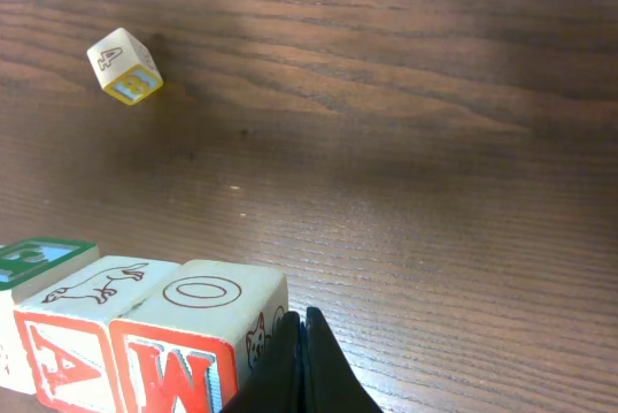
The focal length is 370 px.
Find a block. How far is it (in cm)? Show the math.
Location: (125, 69)
Edge pixels: (100, 83), (148, 51)
Size in pixels = sqrt((148 - 100)**2 + (83 - 51)**2) = 58 px
Actual size ~ 3.7 cm
Depth = focal length * actual size / size in pixels = 370 * 3.7 / 58 = 23.6 cm
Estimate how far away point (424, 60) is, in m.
0.214
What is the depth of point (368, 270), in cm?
20.7
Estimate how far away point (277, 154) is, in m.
0.228
